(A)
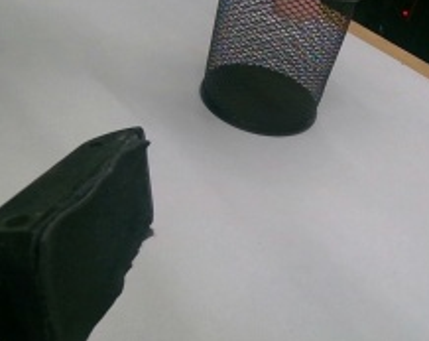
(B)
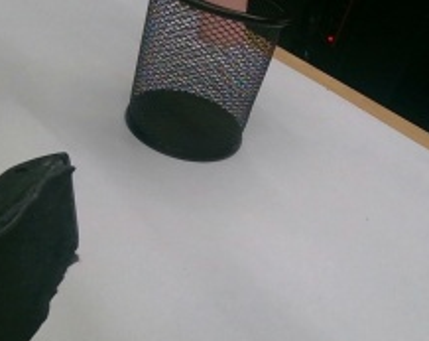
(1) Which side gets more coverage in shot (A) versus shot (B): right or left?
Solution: left
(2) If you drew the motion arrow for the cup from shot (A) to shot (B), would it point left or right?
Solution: left
